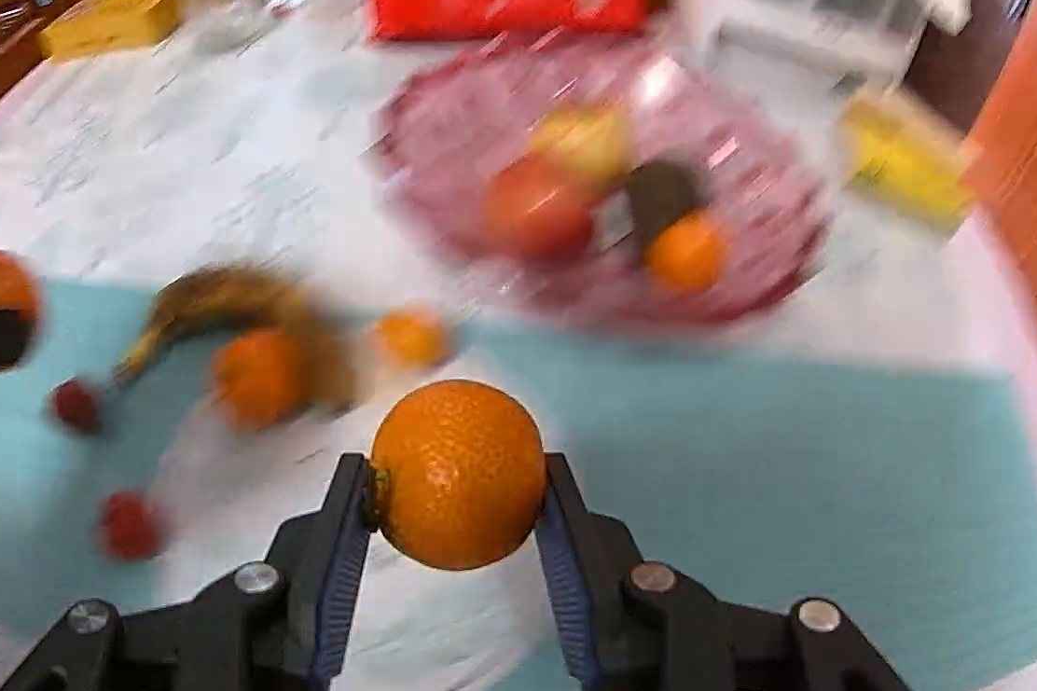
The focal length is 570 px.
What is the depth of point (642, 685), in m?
0.063
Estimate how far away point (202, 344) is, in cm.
31.0
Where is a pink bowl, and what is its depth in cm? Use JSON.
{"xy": [457, 122], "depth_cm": 37.3}
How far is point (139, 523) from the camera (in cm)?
22.4
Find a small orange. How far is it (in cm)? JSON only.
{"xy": [457, 454], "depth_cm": 9.9}
